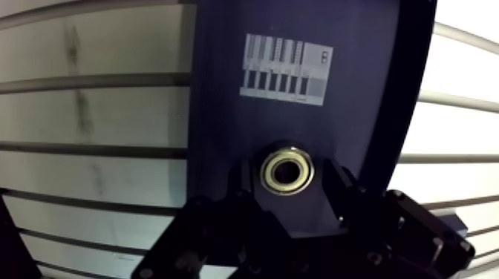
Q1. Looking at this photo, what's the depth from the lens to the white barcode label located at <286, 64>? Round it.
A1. The camera's distance to the white barcode label located at <286, 64> comes out to 16 centimeters.

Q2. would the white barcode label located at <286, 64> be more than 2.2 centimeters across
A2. Yes.

